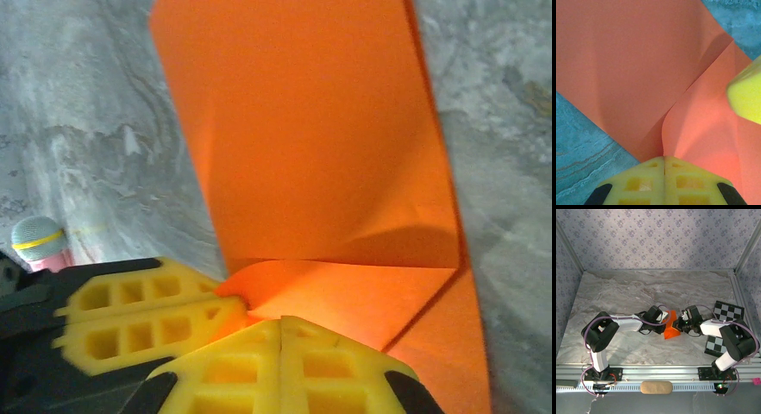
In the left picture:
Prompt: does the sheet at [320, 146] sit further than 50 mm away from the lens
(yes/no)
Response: yes

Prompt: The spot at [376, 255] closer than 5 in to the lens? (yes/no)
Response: yes

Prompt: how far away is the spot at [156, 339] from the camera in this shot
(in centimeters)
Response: I'd estimate 11.6 cm.

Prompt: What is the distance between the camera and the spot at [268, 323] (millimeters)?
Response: About 86 mm.

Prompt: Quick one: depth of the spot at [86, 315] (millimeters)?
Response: Roughly 117 mm.

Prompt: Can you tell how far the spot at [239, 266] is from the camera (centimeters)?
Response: Maybe 14.0 cm.

